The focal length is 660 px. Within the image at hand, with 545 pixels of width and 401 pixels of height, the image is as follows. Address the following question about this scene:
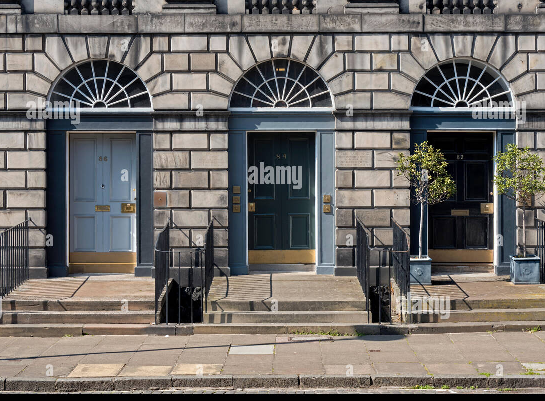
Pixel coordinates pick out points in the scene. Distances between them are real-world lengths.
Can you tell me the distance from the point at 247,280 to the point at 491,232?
16.5 ft

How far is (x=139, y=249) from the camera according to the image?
506 inches

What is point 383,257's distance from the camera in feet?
40.2

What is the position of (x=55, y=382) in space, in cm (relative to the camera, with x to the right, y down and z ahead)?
(-270, 226, 820)

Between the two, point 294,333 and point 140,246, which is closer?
point 294,333

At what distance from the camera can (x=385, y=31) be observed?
12469 mm

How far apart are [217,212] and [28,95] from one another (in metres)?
4.24

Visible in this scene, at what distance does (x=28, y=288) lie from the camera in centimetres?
1183

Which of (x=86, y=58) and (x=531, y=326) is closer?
(x=531, y=326)

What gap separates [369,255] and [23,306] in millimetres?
5766

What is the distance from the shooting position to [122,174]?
43.3 feet

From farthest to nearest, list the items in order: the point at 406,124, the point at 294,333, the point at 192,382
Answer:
the point at 406,124
the point at 294,333
the point at 192,382

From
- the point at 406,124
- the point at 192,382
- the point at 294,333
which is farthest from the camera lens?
the point at 406,124

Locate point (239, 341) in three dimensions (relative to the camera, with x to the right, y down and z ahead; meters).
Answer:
(-0.50, 2.15, 10.02)

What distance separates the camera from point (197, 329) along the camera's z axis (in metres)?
10.5

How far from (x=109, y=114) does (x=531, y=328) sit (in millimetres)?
8492

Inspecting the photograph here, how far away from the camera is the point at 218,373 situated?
27.7 feet

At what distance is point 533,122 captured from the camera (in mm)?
12547

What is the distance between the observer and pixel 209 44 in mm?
12570

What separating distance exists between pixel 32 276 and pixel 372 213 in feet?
21.7

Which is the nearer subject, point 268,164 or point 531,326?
point 531,326

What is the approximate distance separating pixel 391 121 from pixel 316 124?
144 cm

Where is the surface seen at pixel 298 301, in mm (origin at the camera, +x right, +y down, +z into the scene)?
(422, 1668, 10869)
